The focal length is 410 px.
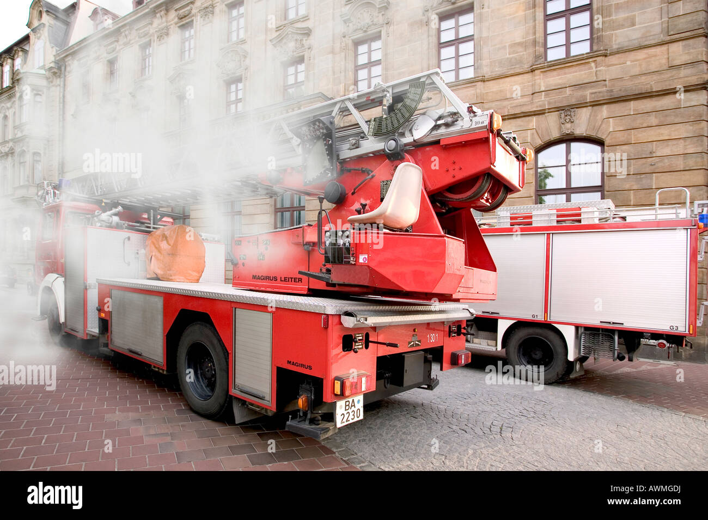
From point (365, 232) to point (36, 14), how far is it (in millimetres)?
10392

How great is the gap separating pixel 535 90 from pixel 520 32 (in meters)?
1.67

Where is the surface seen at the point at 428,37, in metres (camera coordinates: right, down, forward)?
(2.21, -6.57, 12.14)

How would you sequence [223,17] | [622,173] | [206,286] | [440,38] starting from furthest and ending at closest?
[440,38] → [622,173] → [223,17] → [206,286]

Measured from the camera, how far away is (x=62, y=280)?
7508 millimetres

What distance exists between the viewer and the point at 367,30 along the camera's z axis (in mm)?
12812

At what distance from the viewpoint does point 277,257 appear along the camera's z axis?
4.28m

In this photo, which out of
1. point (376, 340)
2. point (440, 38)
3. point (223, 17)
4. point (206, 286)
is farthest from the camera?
point (440, 38)

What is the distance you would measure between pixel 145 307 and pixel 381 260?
11.8 ft

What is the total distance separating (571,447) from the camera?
392cm

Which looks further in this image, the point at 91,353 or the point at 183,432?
the point at 91,353

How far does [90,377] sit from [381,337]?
4.75m

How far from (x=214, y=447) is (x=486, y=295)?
3012mm

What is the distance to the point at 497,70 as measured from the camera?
11.5 m

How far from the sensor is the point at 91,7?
6.96 meters

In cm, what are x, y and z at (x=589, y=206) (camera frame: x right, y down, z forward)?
(393, -89, 688)

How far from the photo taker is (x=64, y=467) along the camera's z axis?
317cm

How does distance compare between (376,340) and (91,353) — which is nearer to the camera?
(376,340)

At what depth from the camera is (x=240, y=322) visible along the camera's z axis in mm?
3840

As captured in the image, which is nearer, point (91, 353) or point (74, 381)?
point (74, 381)

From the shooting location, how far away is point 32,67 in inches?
384

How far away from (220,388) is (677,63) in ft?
38.9

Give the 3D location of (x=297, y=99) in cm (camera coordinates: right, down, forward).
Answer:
(-72, -206, 528)
